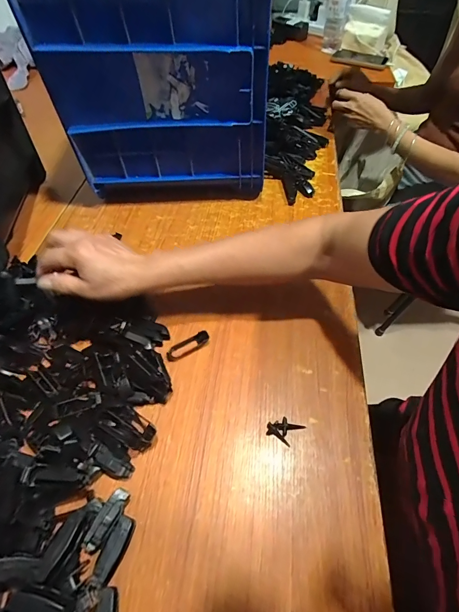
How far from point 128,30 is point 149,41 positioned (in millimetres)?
28

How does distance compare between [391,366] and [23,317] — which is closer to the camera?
[23,317]

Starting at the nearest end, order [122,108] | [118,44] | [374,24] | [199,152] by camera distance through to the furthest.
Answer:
[118,44]
[122,108]
[199,152]
[374,24]

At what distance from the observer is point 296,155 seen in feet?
2.055

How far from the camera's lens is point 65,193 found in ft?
2.202

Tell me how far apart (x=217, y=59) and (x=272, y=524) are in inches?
20.72

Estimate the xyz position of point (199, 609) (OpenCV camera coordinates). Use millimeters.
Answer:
(-24, 251, 331)

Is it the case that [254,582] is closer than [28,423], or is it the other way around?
[254,582]

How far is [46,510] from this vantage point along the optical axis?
367 mm

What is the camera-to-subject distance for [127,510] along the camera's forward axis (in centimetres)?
36.9

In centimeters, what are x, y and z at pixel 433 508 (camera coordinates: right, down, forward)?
(16.0, 15.4, 28.1)

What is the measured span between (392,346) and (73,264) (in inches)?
38.62

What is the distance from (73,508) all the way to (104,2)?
54.2cm

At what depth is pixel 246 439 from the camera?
395 mm

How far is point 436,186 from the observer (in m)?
0.717

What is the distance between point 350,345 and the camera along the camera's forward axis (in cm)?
45.2

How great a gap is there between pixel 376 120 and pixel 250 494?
0.668 m

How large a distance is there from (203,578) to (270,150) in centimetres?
63.0

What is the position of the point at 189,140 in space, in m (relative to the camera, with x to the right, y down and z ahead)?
(-0.068, -0.279, 0.535)

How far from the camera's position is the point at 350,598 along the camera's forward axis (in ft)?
1.073

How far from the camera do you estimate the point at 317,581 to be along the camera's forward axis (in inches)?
13.05

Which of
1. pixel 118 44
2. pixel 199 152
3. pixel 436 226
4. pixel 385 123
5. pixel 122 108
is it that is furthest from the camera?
pixel 385 123

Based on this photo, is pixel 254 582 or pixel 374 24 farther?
pixel 374 24
